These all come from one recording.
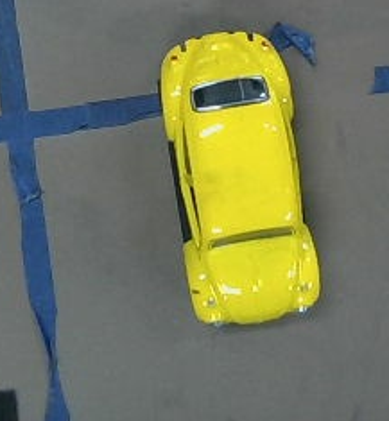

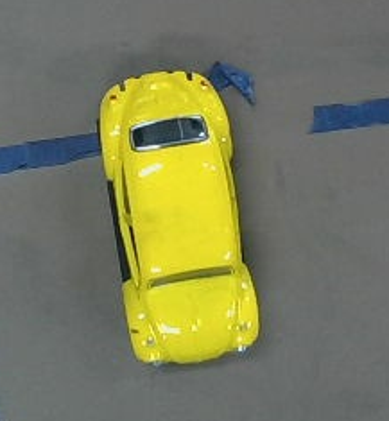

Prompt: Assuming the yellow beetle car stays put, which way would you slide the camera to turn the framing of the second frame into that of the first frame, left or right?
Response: Left

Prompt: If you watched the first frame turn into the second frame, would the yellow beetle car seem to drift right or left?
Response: Left

